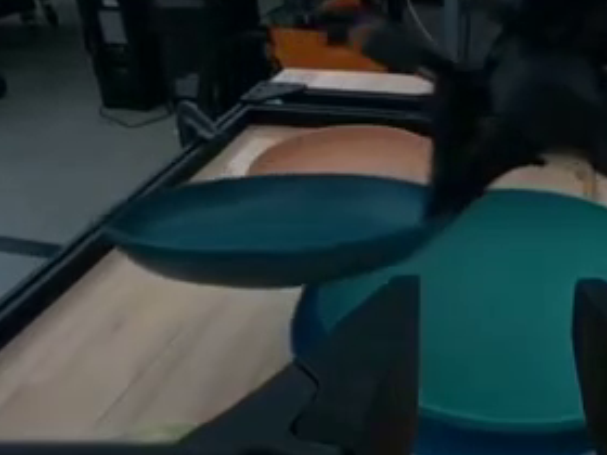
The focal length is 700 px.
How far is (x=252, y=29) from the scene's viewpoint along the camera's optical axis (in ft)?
11.166

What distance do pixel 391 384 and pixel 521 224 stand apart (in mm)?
487

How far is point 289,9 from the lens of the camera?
10.287ft

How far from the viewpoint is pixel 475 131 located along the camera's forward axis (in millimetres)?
394

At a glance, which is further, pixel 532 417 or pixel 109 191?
pixel 109 191

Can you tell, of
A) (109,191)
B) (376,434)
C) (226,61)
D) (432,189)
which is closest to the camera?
(376,434)

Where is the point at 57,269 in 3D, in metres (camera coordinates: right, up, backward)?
(-0.188, -0.032, -0.599)

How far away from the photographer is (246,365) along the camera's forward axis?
0.495m

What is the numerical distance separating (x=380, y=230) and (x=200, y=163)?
1.173 feet

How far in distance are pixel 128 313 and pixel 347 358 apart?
507 millimetres

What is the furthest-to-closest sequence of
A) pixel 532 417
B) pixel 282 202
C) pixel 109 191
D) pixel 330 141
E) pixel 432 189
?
pixel 109 191
pixel 330 141
pixel 282 202
pixel 432 189
pixel 532 417

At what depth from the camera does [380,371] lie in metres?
0.074

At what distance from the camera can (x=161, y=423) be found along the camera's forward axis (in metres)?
0.458

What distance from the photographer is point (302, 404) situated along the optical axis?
6.8 centimetres

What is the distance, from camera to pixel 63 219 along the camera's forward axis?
2.642 meters

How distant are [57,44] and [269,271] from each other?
4668 millimetres

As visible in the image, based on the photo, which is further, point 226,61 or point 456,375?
point 226,61

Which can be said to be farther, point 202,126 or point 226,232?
point 202,126

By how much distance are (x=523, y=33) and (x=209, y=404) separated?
11.70 inches

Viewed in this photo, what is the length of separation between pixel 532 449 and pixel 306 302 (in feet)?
0.643

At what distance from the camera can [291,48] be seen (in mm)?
3066

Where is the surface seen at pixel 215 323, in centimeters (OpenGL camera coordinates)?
(-6.1, -7.0, -53.7)

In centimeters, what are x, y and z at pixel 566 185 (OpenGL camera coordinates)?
(26.0, 4.1, -66.2)
